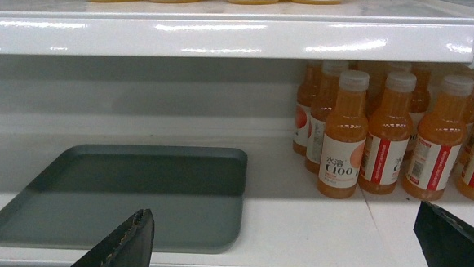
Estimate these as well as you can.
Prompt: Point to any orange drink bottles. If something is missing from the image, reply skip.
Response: (x=387, y=142)

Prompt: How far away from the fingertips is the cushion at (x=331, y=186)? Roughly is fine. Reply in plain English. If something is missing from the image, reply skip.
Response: skip

